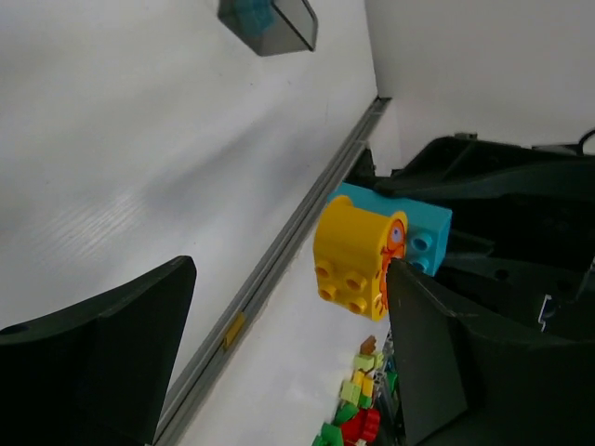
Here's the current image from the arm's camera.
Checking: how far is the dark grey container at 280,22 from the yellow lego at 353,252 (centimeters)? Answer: 25.5
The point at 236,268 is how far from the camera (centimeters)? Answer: 38.9
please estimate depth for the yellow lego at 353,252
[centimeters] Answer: 16.0
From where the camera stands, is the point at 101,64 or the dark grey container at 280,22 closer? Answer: point at 101,64
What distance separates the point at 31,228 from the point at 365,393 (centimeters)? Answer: 67.2
